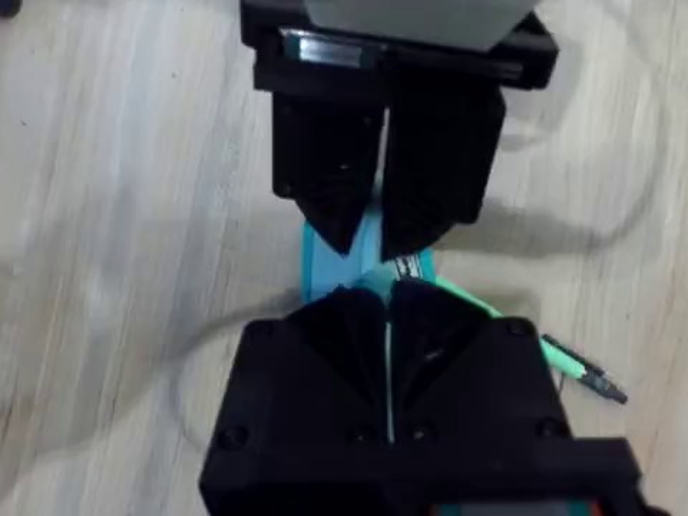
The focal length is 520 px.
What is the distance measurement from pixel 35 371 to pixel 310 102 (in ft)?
0.870

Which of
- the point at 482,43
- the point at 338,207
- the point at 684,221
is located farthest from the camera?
the point at 684,221

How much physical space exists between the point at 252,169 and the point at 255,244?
0.047 metres

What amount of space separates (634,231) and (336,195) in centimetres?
21.1

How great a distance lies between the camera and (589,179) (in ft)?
1.060

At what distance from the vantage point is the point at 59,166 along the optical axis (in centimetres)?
34.0

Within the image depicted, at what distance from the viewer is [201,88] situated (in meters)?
0.336

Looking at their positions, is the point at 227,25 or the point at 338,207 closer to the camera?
the point at 338,207

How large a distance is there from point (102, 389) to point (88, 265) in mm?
77

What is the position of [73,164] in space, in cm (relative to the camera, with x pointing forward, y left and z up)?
(34.0, 16.8, 5.9)

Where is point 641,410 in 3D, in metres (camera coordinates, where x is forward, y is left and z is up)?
(0.321, -0.189, -0.097)

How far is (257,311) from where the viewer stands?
1.096 ft

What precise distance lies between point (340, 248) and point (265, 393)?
0.396 ft

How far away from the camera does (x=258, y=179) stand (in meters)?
0.334

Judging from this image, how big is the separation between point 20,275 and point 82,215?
0.174 ft

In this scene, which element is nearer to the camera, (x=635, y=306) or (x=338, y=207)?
(x=338, y=207)

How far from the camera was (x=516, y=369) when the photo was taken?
0.461 ft

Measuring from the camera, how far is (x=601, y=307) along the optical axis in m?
0.322

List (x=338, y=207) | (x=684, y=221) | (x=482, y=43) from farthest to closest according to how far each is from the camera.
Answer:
(x=684, y=221)
(x=338, y=207)
(x=482, y=43)

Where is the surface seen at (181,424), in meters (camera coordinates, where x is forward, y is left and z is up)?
(0.336, 0.100, -0.104)

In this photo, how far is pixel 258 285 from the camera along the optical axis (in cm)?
33.4

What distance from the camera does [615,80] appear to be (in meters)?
0.322

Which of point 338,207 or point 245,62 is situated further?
point 245,62
